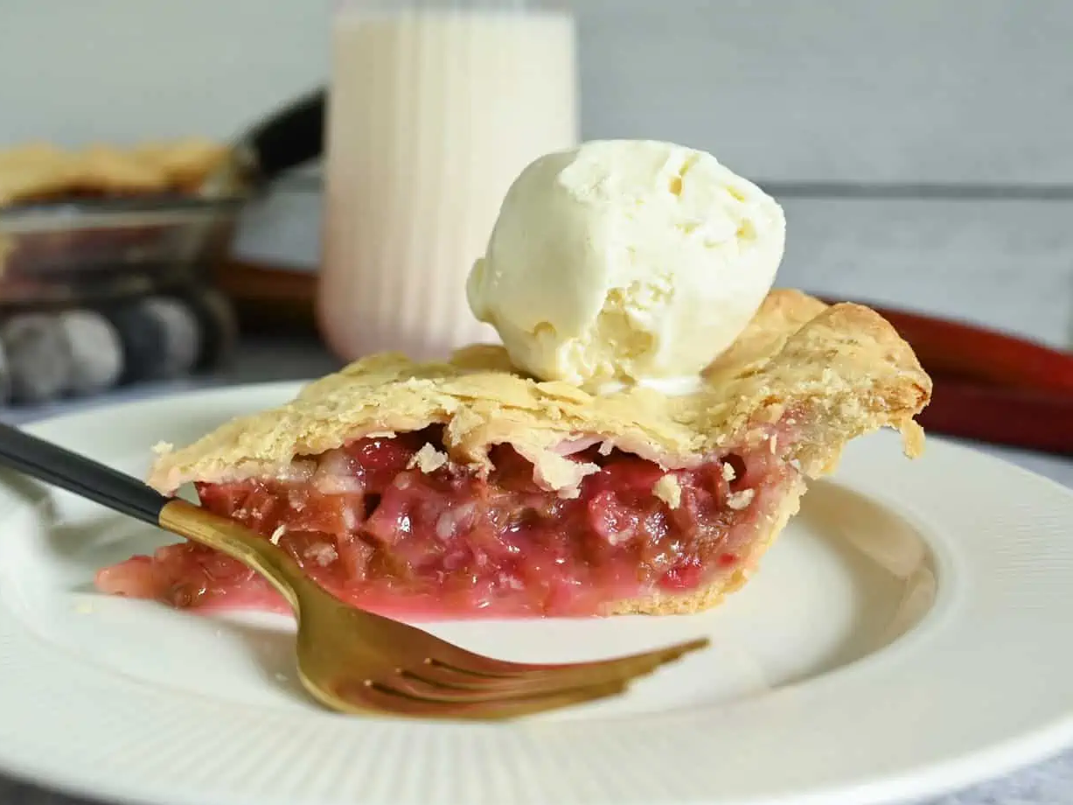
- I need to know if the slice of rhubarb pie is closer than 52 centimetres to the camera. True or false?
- True.
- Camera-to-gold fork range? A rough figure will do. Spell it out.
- Twenty-five centimetres.
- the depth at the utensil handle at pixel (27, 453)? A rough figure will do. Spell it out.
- Twenty-eight centimetres.
